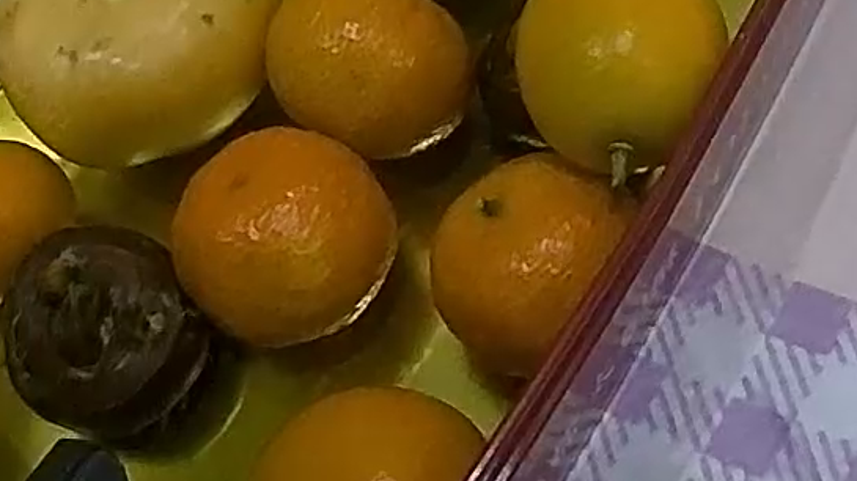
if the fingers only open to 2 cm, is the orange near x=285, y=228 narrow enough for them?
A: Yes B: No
B
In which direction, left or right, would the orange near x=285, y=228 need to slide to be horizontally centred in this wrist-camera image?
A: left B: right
B
